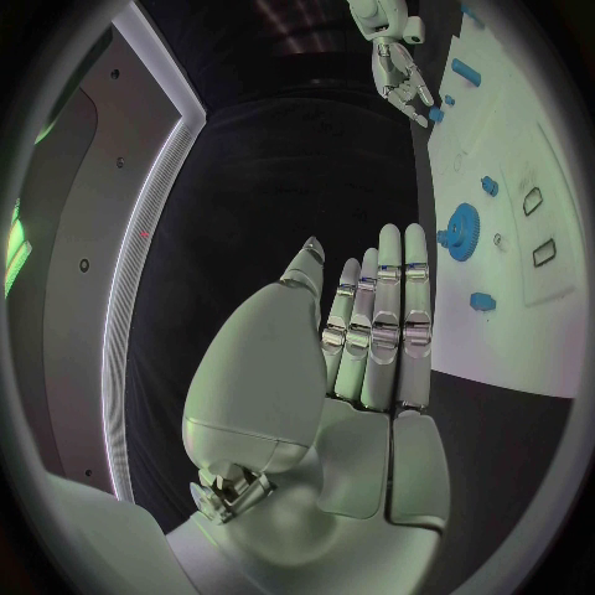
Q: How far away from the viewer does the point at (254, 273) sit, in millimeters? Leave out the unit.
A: 679
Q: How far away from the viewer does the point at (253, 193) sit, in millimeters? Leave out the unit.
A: 758
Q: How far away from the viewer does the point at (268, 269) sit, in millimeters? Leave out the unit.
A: 665
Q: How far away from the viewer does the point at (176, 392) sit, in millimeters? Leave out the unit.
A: 708
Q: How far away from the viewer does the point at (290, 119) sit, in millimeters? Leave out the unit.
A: 797
